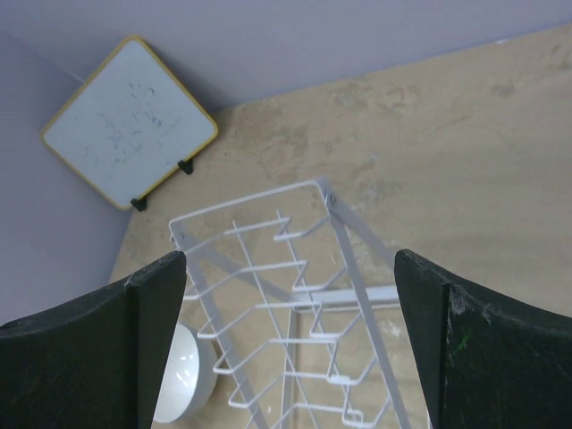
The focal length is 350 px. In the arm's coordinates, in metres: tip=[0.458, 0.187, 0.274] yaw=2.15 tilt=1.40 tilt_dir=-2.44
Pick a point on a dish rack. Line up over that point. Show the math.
Dish rack: at (300, 299)
Going straight down, the gripper lands at: (447, 333)
Offset right in the picture: about -0.163 m
Offset up in the picture: about 0.055 m
Picture right, in the arm's axes = (cos(yaw), sin(yaw)) = (cos(2.15), sin(2.15)) = (-0.547, 0.837)
Picture up, in the arm's axes = (-sin(yaw), cos(yaw)) = (-0.837, -0.547)
Move = offset right * picture right + offset up * picture up = -0.163 * (-0.547, 0.837) + 0.055 * (-0.837, -0.547) = (0.043, -0.167) m
New position = tip + move = (0.458, 0.187) + (0.043, -0.167) = (0.501, 0.020) m
Length of the move = sqrt(0.043^2 + (-0.167)^2) = 0.172 m
Lined up to begin with (within 0.02 m)? 0.172 >= 0.02, so no
